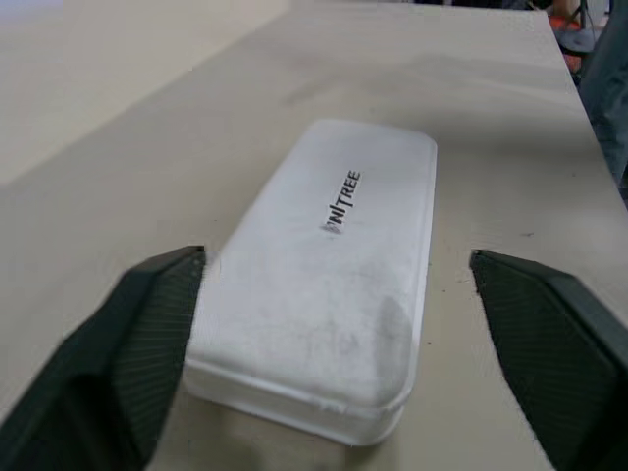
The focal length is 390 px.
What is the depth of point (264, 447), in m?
0.117
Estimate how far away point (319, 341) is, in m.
0.119
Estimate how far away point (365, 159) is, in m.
0.203
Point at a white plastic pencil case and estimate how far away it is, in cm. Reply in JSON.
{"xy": [304, 342], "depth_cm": 11.9}
